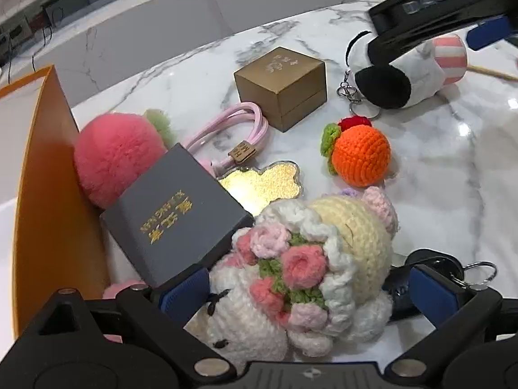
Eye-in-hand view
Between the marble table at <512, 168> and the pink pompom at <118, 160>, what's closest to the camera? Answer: the pink pompom
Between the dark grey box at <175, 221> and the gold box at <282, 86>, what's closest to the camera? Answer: the dark grey box
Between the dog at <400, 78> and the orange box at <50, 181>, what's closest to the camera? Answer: the orange box
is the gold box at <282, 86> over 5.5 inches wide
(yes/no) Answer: no
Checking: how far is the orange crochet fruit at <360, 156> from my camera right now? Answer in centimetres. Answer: 21.5 centimetres
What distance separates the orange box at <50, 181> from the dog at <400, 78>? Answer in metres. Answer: 0.245 metres
